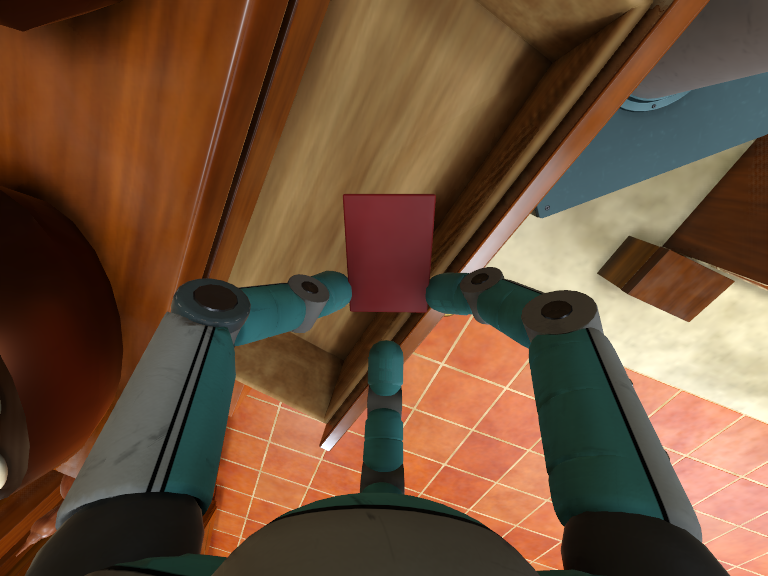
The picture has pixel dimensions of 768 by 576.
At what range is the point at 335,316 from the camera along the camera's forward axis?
41.6 cm

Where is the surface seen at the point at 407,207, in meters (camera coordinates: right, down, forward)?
(0.011, -0.038, 0.132)

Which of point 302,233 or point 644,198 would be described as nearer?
point 302,233

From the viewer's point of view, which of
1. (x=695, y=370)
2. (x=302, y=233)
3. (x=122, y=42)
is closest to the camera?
(x=122, y=42)

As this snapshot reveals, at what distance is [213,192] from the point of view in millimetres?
138

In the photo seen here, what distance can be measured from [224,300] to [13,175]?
0.148 m

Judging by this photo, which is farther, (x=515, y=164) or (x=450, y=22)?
(x=450, y=22)

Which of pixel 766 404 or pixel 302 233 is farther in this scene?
pixel 766 404

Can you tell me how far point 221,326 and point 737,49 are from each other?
1.975 ft

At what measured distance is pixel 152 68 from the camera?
0.362ft

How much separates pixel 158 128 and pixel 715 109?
86.9 centimetres

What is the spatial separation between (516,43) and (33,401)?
0.432m

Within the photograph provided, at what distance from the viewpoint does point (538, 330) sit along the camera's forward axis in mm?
87

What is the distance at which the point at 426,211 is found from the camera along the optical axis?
0.436 ft

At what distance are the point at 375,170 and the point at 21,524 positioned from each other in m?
1.226

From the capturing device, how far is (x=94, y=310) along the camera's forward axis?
0.146 meters

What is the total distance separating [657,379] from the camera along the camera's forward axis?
113.7cm

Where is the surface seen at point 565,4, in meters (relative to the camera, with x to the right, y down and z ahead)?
(0.129, -0.201, 0.197)

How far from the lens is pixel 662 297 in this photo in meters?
0.825

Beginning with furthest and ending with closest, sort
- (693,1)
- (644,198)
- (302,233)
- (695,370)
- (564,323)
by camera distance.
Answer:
1. (695,370)
2. (644,198)
3. (302,233)
4. (693,1)
5. (564,323)

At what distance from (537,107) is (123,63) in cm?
27.3

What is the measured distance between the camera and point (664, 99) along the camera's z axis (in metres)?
0.520

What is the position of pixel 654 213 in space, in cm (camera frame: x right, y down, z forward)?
(85.4, -23.5, 87.9)
